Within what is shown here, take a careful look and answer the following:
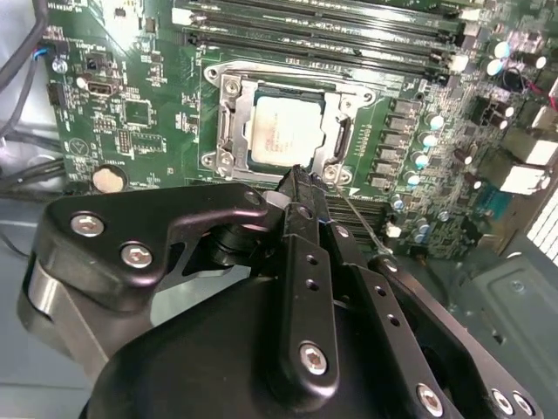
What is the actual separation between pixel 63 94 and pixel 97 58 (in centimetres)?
3.2

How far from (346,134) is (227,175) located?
3.24 inches

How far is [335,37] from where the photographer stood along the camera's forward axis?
0.190 m

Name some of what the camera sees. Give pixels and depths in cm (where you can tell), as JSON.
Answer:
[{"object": "thin wire locking lever", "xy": [361, 218]}, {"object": "cpu cover", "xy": [229, 118], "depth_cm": 21.0}]

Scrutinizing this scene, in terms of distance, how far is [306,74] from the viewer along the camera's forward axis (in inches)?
7.92

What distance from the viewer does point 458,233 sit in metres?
0.267

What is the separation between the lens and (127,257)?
0.222 feet

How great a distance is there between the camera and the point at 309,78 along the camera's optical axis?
202 mm

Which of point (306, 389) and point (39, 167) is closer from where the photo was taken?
point (306, 389)

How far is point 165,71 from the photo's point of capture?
0.657 feet

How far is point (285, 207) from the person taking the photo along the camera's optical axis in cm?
12.5

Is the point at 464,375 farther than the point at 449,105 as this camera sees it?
No

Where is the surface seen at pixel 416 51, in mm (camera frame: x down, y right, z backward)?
(-88, 79, -194)

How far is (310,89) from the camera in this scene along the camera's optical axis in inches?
7.93

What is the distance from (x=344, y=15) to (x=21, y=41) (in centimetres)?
18.8

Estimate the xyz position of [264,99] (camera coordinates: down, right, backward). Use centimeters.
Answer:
(-6.3, -0.7, -20.1)

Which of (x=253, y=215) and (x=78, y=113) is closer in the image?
(x=253, y=215)

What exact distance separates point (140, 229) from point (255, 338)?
1.34 inches
